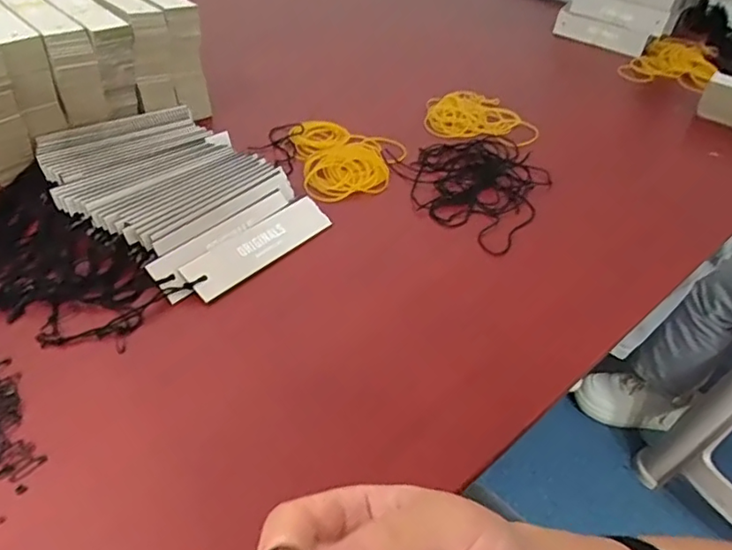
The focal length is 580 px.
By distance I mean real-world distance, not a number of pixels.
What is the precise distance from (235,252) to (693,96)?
0.61 metres

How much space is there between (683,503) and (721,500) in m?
0.09

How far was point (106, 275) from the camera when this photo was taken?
41.6 cm

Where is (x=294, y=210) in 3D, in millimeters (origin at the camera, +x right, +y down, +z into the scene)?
(-58, -52, 473)

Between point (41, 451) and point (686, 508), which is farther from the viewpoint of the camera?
point (686, 508)

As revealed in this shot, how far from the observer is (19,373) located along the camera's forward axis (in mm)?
357

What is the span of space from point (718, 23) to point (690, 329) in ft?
1.74

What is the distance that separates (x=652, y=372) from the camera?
1227 millimetres

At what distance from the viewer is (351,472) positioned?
359 mm

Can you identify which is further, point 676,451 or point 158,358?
point 676,451

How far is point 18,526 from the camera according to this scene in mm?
293

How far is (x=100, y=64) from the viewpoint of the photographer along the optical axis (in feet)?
1.61

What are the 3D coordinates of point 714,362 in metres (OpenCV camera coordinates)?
(0.671, 0.168, 1.086)

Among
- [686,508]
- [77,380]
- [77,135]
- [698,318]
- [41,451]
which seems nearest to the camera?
[41,451]

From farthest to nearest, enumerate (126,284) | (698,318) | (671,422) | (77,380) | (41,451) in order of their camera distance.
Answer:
(671,422)
(698,318)
(126,284)
(77,380)
(41,451)

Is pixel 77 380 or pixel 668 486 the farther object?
pixel 668 486

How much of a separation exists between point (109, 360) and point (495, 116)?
1.532 ft

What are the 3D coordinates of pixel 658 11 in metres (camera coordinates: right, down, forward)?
(0.401, -0.361, 0.777)

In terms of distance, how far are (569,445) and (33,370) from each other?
1.17m

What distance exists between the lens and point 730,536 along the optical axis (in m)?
1.10

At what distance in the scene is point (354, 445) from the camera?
0.37m

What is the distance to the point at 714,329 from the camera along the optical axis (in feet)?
3.40

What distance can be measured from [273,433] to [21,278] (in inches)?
8.28
